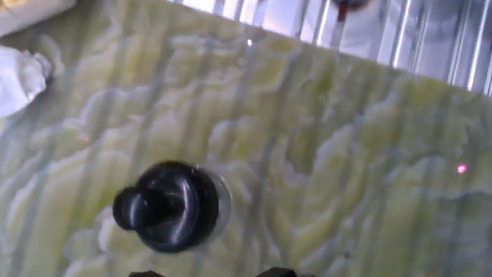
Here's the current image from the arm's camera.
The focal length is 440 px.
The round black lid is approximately 2.4 inches in width.
